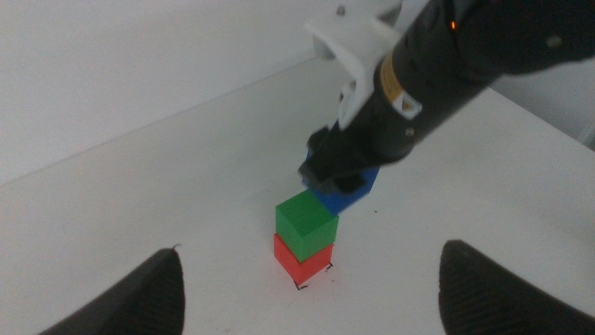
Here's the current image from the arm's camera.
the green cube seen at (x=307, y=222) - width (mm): 59
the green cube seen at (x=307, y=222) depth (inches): 17.4
